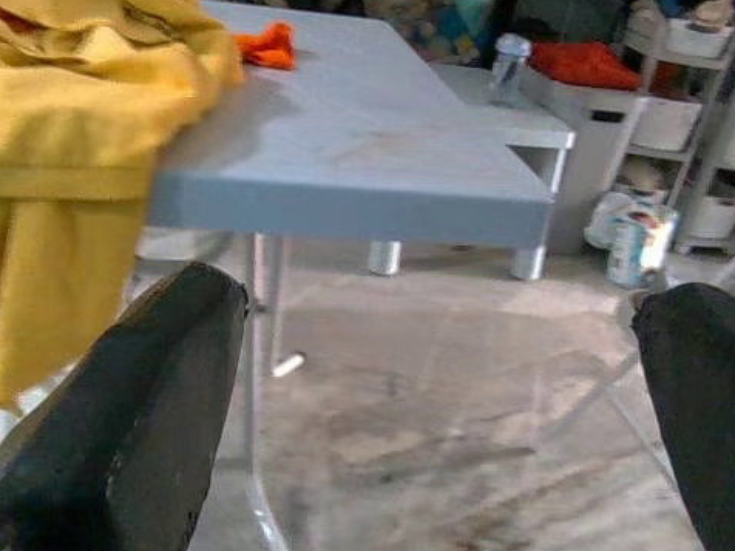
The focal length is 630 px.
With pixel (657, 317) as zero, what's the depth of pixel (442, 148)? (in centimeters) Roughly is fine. Pixel (442, 148) is 42 cm farther back.
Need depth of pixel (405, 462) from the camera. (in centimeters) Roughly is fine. Its depth is about 110 cm.
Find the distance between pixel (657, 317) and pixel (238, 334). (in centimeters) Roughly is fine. Close to 7 cm.
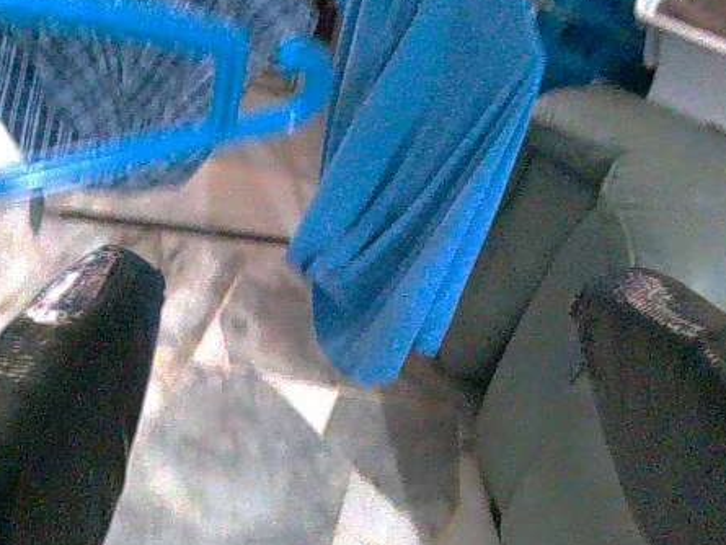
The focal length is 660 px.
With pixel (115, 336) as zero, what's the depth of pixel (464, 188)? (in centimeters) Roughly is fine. Pixel (464, 188) is 62 cm farther back.
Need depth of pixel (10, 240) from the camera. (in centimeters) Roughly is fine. Its depth is about 108 cm.
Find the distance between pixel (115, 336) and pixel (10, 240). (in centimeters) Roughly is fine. Close to 115 cm.
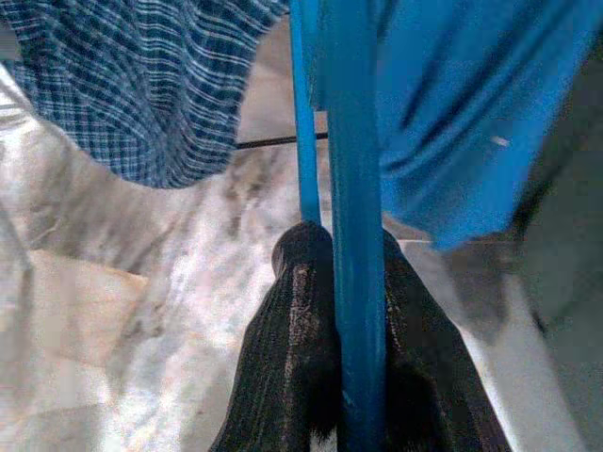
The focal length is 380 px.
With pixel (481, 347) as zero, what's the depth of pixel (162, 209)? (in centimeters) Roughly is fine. Pixel (162, 209) is 18 cm farther back.
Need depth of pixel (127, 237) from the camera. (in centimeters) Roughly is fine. Its depth is about 88 cm.
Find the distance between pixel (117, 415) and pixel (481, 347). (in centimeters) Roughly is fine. Close to 70 cm.
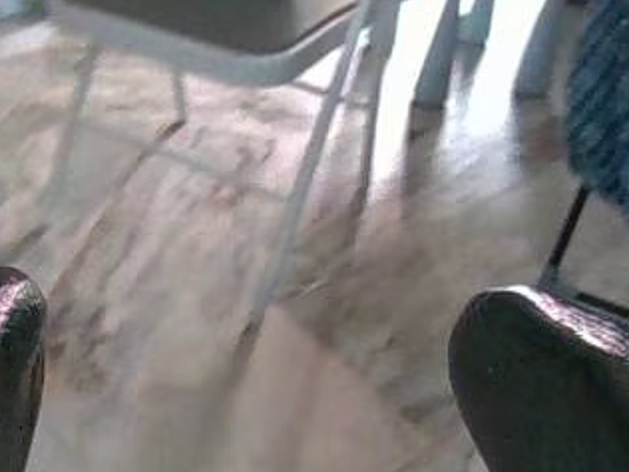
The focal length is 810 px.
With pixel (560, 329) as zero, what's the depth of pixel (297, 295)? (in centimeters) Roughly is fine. Pixel (297, 295) is 108 cm farther back.
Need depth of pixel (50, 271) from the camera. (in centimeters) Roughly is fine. Its depth is about 114 cm.
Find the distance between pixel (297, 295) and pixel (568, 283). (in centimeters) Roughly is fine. Close to 40 cm.
